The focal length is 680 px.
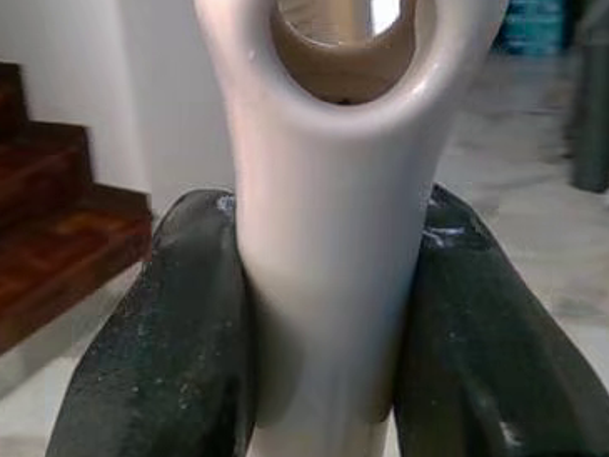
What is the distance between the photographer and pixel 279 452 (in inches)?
3.47

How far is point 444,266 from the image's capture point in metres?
0.080

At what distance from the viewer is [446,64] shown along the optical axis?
6.8 cm

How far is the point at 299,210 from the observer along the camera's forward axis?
0.067 m

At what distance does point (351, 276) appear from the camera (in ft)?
0.230

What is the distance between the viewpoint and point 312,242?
0.068 metres

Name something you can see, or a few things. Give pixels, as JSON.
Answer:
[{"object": "broom handle", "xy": [351, 34]}]

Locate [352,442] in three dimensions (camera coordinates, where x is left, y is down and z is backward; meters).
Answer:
(-0.006, 0.027, -0.090)

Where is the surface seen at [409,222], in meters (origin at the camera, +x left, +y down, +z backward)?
(-0.011, -0.001, -0.071)

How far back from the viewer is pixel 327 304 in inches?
2.84

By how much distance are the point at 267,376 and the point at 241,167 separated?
0.081 ft

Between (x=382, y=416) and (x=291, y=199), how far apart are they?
4.0 centimetres

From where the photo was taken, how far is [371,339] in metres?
0.078
